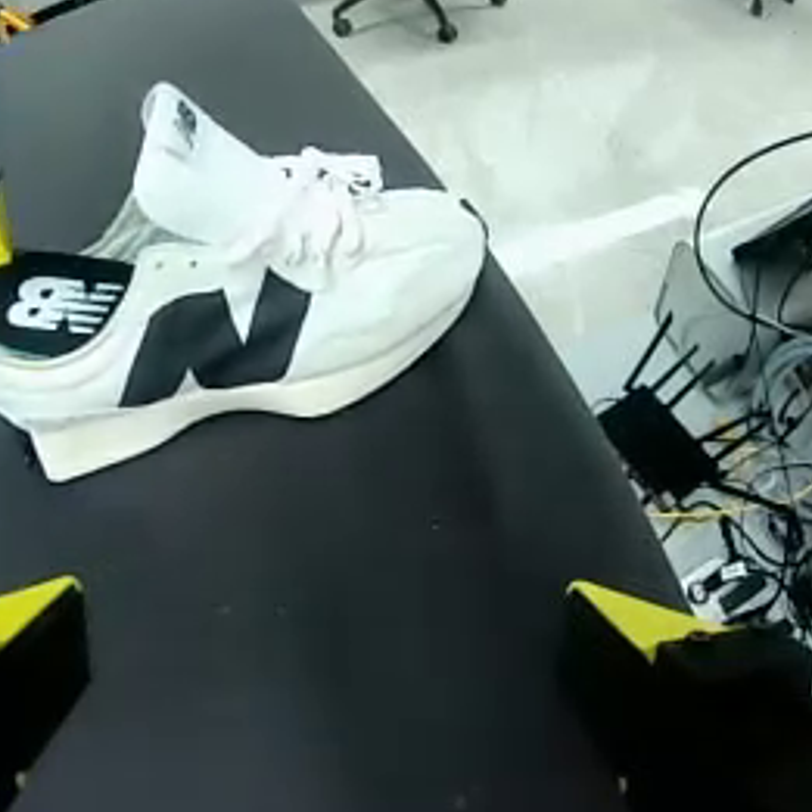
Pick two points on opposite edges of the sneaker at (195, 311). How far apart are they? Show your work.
Physical size ≈ 24.0 cm
Opposite edges: (41, 458), (359, 155)
Size in the image = √((359 - 41)² + (458 - 155)²) = 439 px
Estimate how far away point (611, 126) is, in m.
1.642
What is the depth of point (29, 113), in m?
0.643
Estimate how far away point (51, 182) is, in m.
0.546
